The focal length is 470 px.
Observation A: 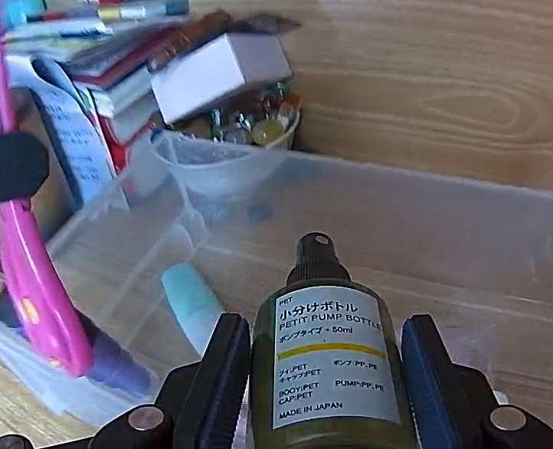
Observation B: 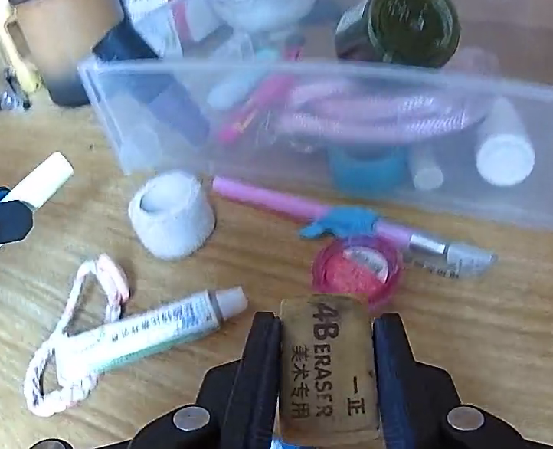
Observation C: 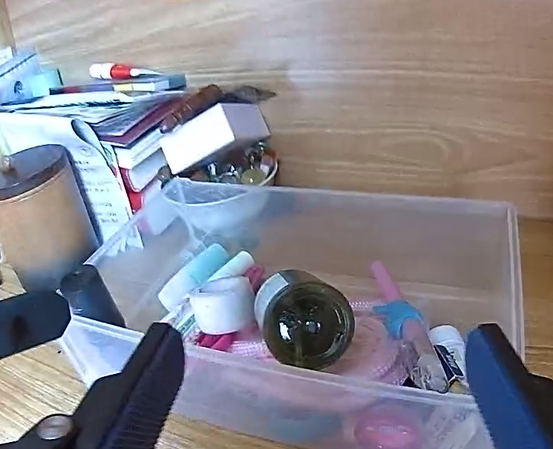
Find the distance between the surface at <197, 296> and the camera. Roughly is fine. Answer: 272 millimeters
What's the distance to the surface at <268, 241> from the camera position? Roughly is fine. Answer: 374 millimeters
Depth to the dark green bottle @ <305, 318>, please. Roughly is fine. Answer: 204 millimeters
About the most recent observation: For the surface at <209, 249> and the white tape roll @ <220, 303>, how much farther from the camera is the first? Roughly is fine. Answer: 113 millimeters
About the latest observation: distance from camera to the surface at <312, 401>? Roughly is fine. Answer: 207 millimeters
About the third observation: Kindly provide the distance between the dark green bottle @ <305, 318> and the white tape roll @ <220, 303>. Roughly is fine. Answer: 77 millimeters
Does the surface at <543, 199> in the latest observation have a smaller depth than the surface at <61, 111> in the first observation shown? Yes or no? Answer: no
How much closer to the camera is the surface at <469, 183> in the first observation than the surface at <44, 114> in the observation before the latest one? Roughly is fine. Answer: 175 millimeters
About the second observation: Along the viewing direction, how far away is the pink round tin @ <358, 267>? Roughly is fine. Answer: 188 millimeters
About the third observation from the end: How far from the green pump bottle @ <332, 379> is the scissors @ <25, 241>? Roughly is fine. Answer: 101 millimeters
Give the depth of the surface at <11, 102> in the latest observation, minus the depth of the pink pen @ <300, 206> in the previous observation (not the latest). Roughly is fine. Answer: 212 millimeters
